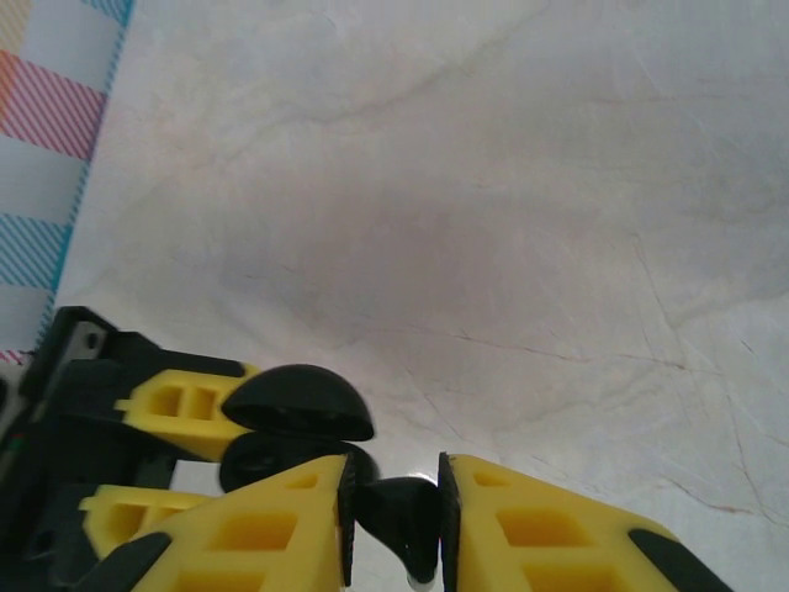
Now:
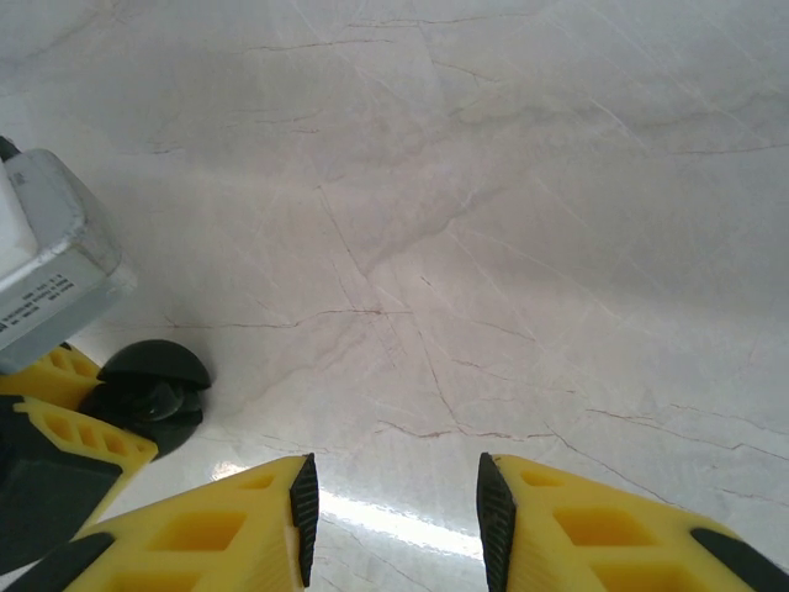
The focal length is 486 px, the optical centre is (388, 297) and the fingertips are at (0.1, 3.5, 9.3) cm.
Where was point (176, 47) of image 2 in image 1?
[513, 98]
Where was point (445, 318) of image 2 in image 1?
[765, 390]
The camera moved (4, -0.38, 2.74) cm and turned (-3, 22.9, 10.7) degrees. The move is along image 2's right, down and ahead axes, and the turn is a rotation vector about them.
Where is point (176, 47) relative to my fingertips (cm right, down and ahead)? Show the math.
In image 1: (513, 98)
Lens distortion: small
With the camera's turn undone = (513, 98) rotated by (3, -22.9, -10.7) degrees = (275, 67)
Parallax in x = 275 - 176 = 99 px
Pixels from centre = 275 - 388 = -113 px
Depth = (focal length * move right - pixels from centre * move ahead) / parallax = (486 * 4 - (-113) * 2.74) / 99 = (1944 - (-309.62)) / 99 = 2253.62 / 99 = 22.8 cm
Right of the camera: about -10.0 cm
Down from the camera: about -11.9 cm
Offset = (right, down, depth) - fingertips = (-10.0, -11.9, 22.8) - (0.1, 3.5, 9.3) = (-10.1, -15.4, 13.5) cm
If I closed now, would that point be between the fingertips? no
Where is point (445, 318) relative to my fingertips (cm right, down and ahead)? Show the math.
In image 1: (765, 390)
Lens distortion: small
With the camera's turn undone = (765, 390) rotated by (3, -22.9, -10.7) degrees = (523, 307)
Parallax in x = 523 - 445 = 78 px
Pixels from centre = 523 - 388 = 135 px
Depth = (focal length * move right - pixels from centre * move ahead) / parallax = (486 * 4 - 135 * 2.74) / 78 = (1944 - 369.9) / 78 = 1574.1 / 78 = 20.2 cm
Right of the camera = (x - centre x) * depth / focal length = (445 - 388) * 20.2 / 486 = 2.4 cm
Down from the camera = (y - centre y) * depth / focal length = (318 - 297) * 20.2 / 486 = 0.9 cm
Offset = (right, down, depth) - fingertips = (2.4, 0.9, 20.2) - (0.1, 3.5, 9.3) = (2.3, -2.6, 10.9) cm
If I closed now, would that point be between the fingertips? no
